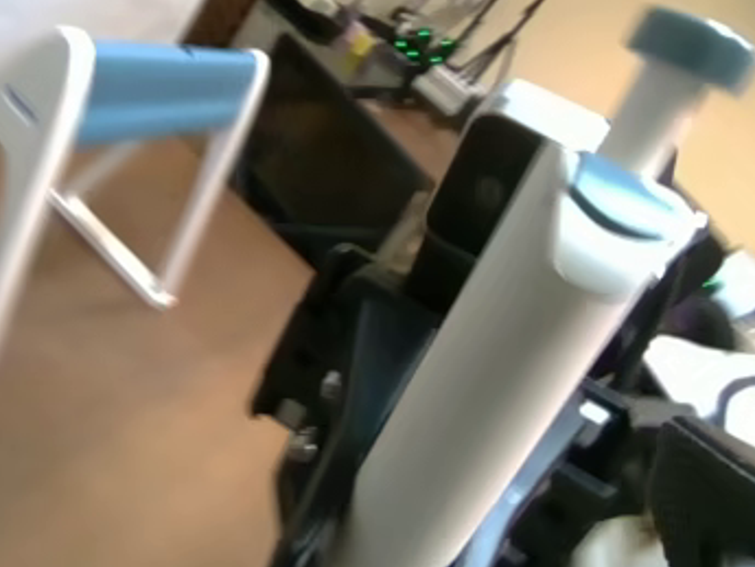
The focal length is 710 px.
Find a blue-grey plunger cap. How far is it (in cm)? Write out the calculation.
Location: (692, 44)
Edge pixels: (636, 22), (754, 70)
Apparent size = √((754 − 636)² + (70 − 22)²) = 127 px
Real size ≈ 1.9 cm
Distance from the camera = focal length × real size / apparent size = 710 × 1.9 / 127 = 10.6 cm
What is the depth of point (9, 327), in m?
0.602
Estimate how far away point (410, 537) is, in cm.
13.4
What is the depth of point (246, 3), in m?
1.292
